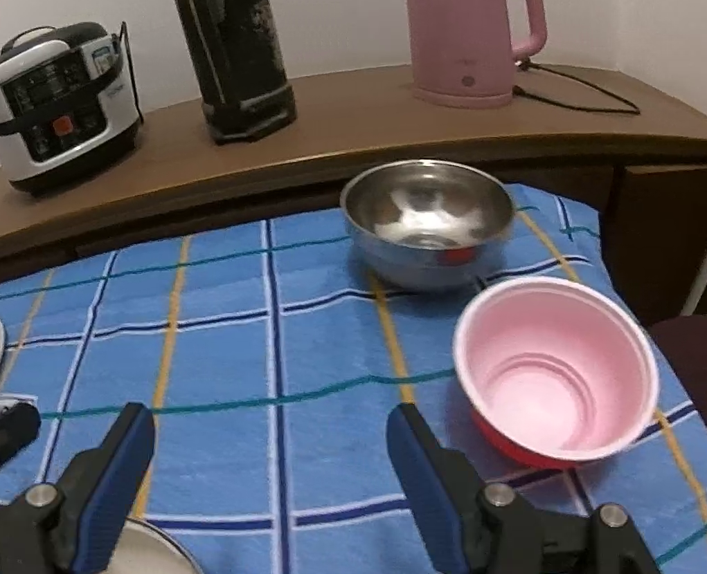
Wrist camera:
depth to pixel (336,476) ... 0.208 m
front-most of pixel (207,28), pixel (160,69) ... pixel (207,28)
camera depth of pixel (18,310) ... 0.327 m
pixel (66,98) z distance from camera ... 0.373 m
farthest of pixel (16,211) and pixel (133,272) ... pixel (16,211)
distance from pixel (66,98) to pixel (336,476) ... 0.481 m
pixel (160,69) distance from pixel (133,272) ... 0.499 m
